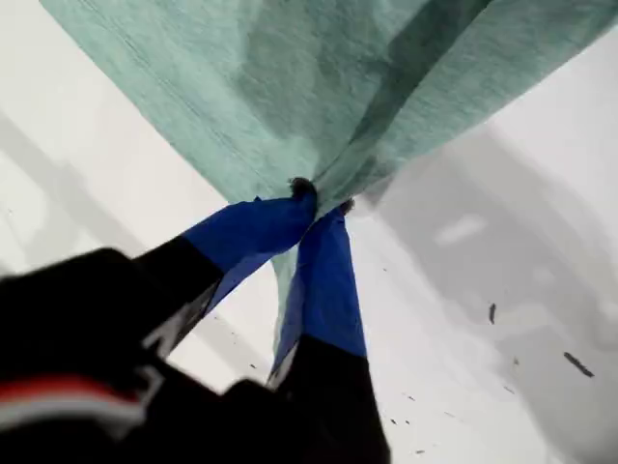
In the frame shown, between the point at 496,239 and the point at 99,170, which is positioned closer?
the point at 496,239

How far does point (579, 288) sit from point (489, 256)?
1.43 inches

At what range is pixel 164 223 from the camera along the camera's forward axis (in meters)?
0.282

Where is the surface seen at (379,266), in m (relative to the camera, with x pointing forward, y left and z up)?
(0.231, -0.036, -0.017)

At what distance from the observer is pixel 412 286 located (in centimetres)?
22.9

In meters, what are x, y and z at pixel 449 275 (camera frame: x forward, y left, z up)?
(0.217, -0.065, -0.020)

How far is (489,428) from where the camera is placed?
260mm

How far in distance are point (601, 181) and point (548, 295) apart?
0.183ft

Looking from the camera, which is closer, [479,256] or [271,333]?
[479,256]

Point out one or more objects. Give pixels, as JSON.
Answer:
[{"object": "t-shirt", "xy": [290, 87]}]

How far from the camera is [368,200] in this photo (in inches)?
8.36

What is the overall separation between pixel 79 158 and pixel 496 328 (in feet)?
0.802

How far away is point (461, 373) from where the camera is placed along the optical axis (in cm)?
24.7

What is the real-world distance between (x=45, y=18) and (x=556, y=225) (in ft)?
0.814

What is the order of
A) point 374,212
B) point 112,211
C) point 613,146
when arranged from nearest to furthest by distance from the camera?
point 613,146 → point 374,212 → point 112,211

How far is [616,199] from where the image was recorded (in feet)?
0.554

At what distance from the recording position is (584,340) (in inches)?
8.13

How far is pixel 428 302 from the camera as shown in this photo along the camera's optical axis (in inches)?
9.08
